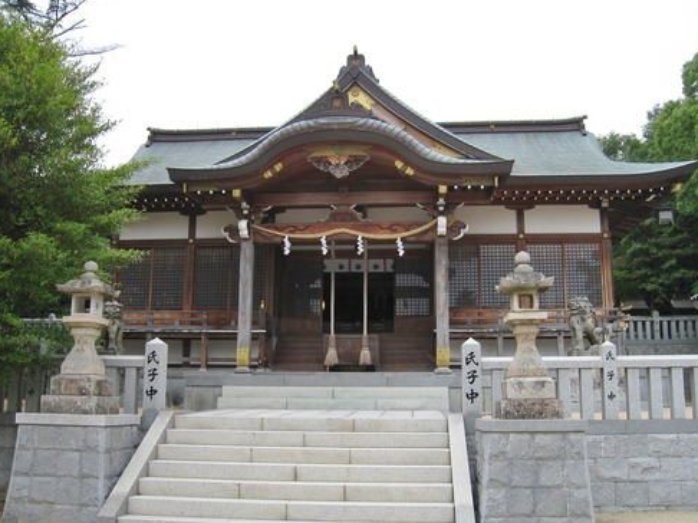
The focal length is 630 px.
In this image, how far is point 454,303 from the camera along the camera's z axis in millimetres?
13387

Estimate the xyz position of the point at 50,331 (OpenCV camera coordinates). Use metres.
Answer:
(-4.50, 1.06, 9.58)

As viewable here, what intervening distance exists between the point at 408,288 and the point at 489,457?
7684 mm

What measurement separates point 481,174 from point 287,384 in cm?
514

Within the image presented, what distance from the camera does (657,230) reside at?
22.2 metres

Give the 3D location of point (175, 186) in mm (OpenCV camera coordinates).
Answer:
(-3638, -1583, 13365)

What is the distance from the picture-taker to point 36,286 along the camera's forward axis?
8.27 meters

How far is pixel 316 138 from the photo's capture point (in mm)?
11448

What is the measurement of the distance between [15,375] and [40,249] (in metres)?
2.46

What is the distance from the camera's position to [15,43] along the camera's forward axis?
340 inches

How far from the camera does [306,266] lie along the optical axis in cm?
1438

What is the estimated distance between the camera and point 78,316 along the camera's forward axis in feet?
25.1

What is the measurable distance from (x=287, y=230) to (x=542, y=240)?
219 inches

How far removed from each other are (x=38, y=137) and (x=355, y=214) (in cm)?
573

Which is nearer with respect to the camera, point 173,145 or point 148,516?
point 148,516

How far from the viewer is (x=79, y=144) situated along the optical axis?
915cm

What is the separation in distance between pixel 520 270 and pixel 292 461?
11.7ft

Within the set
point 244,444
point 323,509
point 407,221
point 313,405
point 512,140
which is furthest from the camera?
point 512,140

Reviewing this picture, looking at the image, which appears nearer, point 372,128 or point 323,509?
point 323,509

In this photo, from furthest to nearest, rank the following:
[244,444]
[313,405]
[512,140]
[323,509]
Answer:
[512,140] > [313,405] > [244,444] > [323,509]

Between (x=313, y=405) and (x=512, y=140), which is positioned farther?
(x=512, y=140)

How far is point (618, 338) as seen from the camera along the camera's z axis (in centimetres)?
1294

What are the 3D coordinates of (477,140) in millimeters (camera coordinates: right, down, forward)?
(3740, -3520, 18223)
